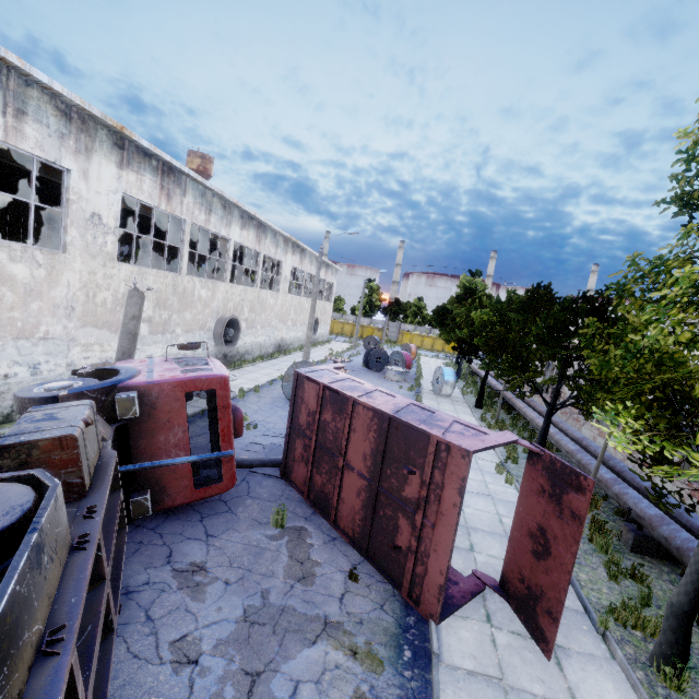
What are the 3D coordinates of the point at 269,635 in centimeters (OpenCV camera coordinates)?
(-122, 433, 529)

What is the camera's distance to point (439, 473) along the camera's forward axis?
5.90m

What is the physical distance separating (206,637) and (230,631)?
0.34 meters

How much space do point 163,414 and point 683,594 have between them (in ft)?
31.2

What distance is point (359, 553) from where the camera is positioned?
286 inches

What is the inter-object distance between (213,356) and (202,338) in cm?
177

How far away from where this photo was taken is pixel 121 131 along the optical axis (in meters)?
12.2

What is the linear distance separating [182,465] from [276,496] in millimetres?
2655

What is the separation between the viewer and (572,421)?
20.1 metres

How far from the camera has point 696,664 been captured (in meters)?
5.94

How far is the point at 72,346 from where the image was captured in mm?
12266

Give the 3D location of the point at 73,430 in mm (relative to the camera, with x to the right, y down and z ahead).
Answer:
(-3375, 996, 4277)

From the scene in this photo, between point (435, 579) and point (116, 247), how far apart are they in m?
14.9

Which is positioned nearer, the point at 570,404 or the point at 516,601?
the point at 516,601

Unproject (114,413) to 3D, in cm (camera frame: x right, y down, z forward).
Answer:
(-446, 121, 662)

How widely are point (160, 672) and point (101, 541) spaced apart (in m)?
2.20

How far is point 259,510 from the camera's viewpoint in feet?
27.2

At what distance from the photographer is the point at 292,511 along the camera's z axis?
846 centimetres

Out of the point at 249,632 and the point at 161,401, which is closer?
the point at 249,632

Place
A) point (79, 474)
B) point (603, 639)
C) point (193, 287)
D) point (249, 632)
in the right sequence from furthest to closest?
point (193, 287)
point (603, 639)
point (249, 632)
point (79, 474)

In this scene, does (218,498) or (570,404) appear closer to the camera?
(218,498)

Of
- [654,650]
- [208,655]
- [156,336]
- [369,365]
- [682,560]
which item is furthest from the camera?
[369,365]

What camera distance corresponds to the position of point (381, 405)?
7.28 meters
